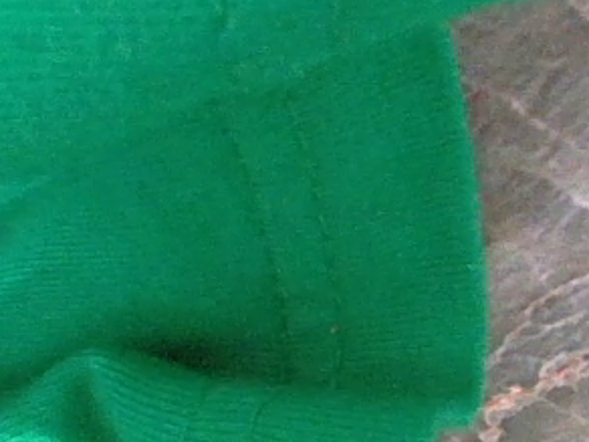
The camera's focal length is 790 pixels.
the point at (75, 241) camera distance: 7.0cm
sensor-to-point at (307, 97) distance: 6.2cm
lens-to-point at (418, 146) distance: 6.3cm
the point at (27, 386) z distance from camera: 7.6cm
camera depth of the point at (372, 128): 6.3cm
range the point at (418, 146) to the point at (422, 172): 0.2cm
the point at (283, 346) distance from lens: 7.3cm
